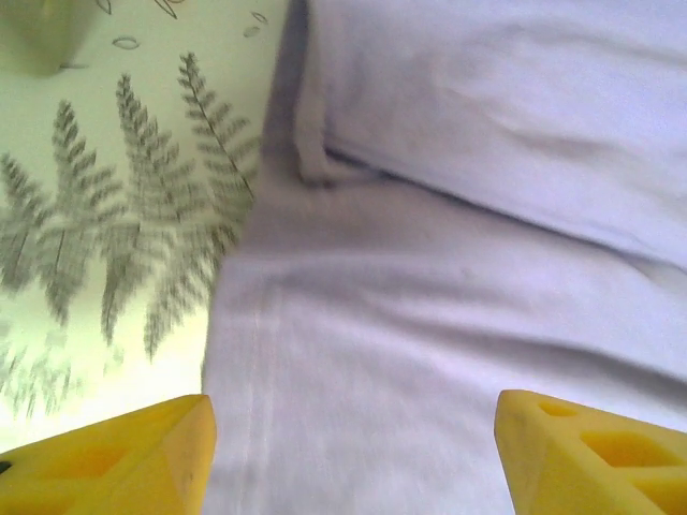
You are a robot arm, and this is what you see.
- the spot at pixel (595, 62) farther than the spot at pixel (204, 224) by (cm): 4.8
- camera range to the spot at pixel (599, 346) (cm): 17.9
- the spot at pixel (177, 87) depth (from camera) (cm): 12.6
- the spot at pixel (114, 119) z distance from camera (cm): 12.0
